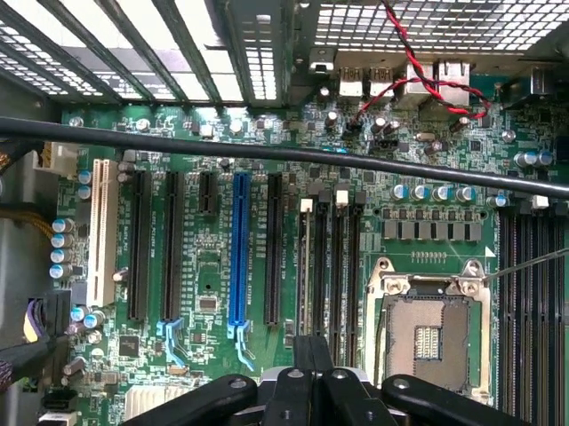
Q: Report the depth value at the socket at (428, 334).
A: Around 0.213 metres.
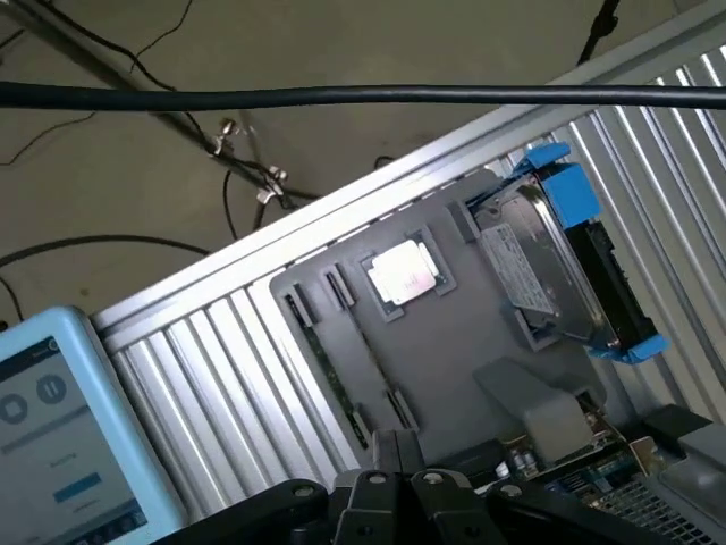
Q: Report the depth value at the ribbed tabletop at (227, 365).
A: Around 0.377 metres.
